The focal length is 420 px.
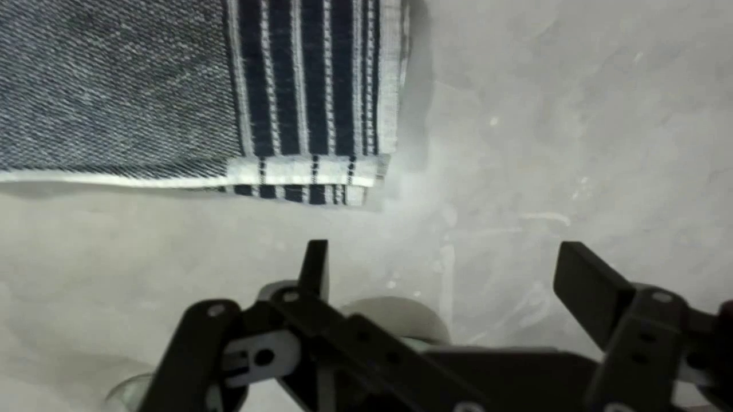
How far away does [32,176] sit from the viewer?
28.6 cm

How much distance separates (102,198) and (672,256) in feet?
1.751

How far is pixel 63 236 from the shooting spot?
33.6 cm

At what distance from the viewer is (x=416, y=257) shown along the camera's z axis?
390 millimetres

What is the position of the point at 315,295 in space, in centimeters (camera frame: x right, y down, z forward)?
(-1.5, 2.4, 11.7)

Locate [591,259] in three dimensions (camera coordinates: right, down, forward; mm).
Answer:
(74, 17, 140)

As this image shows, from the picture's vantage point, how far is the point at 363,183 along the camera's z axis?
0.321 m

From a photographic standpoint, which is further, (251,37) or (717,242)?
(717,242)

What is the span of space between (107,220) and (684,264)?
1.803ft

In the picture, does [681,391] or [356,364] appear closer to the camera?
[356,364]

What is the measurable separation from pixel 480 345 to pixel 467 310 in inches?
2.08

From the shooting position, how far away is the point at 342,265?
1.253ft

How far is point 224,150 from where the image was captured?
290 millimetres

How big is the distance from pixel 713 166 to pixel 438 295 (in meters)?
0.283

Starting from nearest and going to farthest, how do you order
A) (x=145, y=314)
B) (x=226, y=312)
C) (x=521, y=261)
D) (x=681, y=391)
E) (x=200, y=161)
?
1. (x=226, y=312)
2. (x=200, y=161)
3. (x=145, y=314)
4. (x=521, y=261)
5. (x=681, y=391)

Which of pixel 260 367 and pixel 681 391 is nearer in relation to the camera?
pixel 260 367

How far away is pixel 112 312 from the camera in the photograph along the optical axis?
1.212ft

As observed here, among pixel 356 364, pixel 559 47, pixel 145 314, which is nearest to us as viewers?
pixel 356 364

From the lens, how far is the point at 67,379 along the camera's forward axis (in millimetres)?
393

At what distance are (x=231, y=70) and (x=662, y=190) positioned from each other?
393mm

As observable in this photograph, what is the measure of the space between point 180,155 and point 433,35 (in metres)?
0.200

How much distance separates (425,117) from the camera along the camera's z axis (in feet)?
1.101

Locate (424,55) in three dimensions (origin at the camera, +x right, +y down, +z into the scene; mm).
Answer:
(42, -115, 316)
